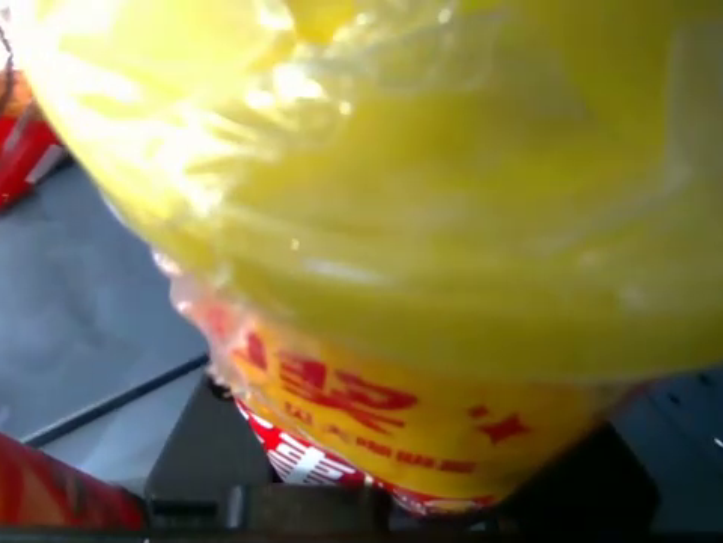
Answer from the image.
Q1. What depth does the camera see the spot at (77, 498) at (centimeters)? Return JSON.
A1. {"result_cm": 15.6}

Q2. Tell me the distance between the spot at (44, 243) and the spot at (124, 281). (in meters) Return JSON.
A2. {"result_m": 0.061}

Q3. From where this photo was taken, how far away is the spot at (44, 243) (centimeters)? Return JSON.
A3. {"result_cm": 28.8}

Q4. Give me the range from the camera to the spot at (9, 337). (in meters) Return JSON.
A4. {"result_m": 0.252}

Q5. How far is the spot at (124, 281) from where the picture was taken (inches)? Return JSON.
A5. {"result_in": 10.9}

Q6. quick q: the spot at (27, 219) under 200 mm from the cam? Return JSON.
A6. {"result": false}

